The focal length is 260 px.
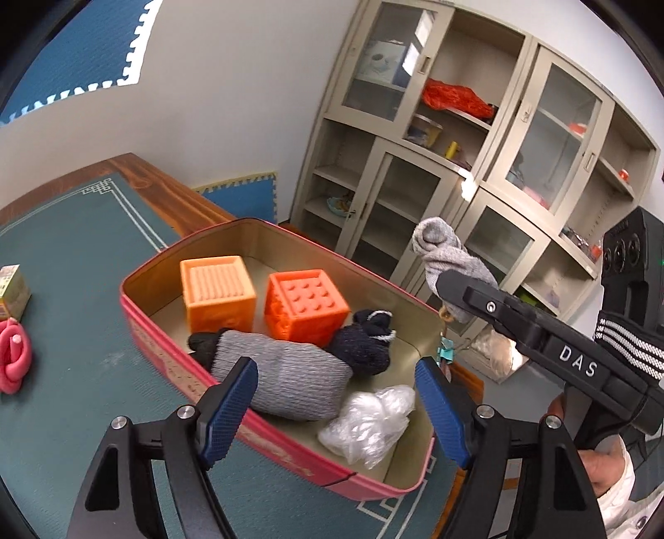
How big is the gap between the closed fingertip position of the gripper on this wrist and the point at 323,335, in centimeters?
8.3

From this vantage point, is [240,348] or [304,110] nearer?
[240,348]

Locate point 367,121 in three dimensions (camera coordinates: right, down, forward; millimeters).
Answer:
(155, -826, 1033)

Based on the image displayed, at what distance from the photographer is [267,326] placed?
23.3cm

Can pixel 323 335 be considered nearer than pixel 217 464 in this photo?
No

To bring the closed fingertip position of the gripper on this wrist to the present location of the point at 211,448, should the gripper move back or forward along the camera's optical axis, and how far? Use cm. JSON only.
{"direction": "back", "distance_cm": 7.1}

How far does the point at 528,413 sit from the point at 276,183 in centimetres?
211.1

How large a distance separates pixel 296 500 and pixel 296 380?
90 mm

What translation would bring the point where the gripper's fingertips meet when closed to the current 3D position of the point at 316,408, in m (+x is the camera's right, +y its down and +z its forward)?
(-0.012, 0.038, 0.017)

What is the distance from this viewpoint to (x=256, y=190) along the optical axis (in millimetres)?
1084

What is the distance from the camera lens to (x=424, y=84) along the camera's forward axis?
81.4 centimetres

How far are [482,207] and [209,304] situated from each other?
1.18 m

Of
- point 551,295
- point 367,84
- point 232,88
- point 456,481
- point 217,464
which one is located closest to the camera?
point 217,464

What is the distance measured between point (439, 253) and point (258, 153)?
1108 mm

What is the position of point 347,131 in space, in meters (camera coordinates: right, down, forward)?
(0.074, -1.013, 1.383)

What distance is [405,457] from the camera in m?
0.15

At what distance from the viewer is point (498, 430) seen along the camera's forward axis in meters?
0.06

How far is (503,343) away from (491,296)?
1.54 metres

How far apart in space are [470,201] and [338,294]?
1072 millimetres

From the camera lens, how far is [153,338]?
133mm

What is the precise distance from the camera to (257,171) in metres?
1.06

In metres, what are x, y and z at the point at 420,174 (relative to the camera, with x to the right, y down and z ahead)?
(0.508, -0.704, 1.359)

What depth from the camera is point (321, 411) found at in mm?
149

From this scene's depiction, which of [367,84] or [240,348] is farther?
[367,84]

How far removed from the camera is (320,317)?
196mm

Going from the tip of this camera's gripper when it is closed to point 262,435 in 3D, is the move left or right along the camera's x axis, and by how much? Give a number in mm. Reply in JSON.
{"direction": "left", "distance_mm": 41}

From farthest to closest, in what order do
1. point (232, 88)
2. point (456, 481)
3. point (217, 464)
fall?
1. point (232, 88)
2. point (456, 481)
3. point (217, 464)
